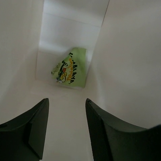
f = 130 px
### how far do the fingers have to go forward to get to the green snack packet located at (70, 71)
around 11.4 centimetres

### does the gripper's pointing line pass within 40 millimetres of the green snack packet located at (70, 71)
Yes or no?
no

